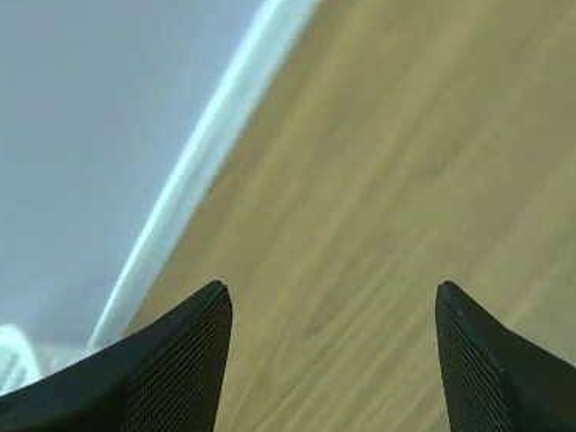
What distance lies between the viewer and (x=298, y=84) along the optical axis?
14.70 inches

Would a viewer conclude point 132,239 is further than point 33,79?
Yes

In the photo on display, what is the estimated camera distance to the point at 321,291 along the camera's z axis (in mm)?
345

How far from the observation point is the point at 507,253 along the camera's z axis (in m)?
0.261

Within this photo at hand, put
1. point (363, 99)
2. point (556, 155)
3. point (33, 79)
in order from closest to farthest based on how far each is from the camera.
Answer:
point (556, 155) → point (363, 99) → point (33, 79)

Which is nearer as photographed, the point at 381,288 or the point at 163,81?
the point at 381,288

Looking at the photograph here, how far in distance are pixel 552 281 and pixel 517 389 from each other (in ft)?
0.602

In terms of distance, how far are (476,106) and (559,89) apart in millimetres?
41

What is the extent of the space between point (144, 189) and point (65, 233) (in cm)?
6.8

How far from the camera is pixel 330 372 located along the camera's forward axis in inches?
13.21

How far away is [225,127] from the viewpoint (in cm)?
43.4

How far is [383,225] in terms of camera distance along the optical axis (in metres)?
0.315

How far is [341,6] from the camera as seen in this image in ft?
1.149

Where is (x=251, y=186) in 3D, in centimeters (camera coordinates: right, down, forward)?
(-2.3, -1.9, 39.9)

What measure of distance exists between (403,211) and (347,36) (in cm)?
11.0

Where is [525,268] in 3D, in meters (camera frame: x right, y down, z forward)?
(0.103, 0.023, 0.253)

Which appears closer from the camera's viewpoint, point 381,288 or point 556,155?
point 556,155

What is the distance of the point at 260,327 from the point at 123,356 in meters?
0.285

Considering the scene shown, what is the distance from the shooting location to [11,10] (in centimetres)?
34.8

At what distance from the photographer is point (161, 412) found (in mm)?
100

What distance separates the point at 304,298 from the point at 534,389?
27.8 centimetres

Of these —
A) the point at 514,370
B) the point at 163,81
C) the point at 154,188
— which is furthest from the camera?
the point at 154,188

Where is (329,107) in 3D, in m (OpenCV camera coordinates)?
(0.024, -0.063, 0.352)
